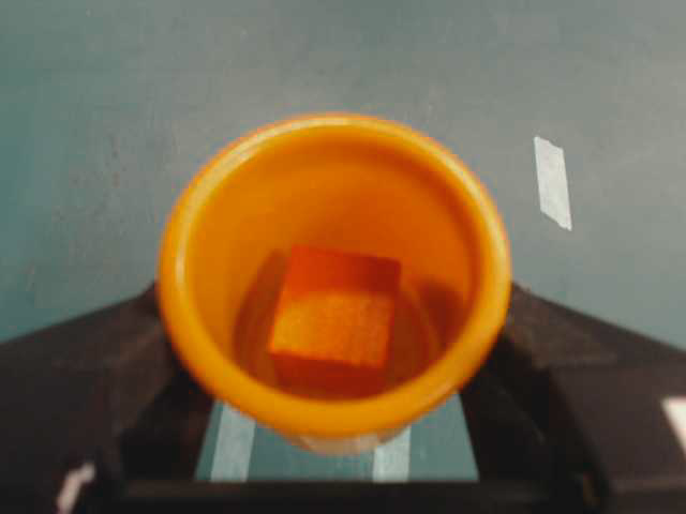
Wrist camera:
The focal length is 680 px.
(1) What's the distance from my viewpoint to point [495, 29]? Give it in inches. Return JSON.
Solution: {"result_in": 12.5}
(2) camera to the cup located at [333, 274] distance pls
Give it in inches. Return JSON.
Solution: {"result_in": 5.2}
